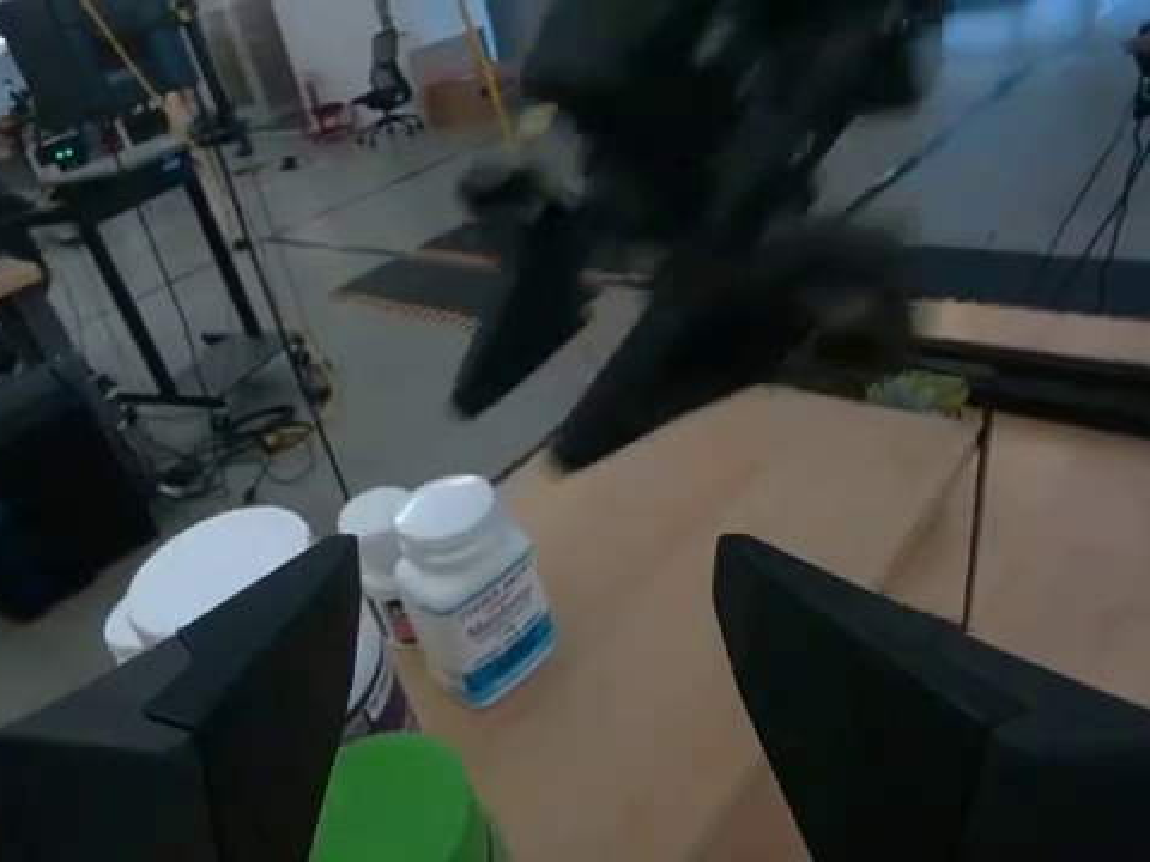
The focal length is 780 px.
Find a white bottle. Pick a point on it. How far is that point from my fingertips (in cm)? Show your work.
Where the fingertips would meet: pixel (541, 573), depth ≈ 11.0 cm
White bottle: pixel (470, 585), depth ≈ 28.6 cm
Forward = object depth - fingertip depth = 28.6 - 11.0 = 17.6 cm
Right of the fingertips ≈ -1.0 cm
Down from the fingertips ≈ 3.5 cm
Distance = √(forward² + right² + down²) = √(17.6² + (-1.0)² + 3.5²) = 18.0 cm
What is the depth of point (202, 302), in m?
3.652
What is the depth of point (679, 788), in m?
0.264
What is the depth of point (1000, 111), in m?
3.851
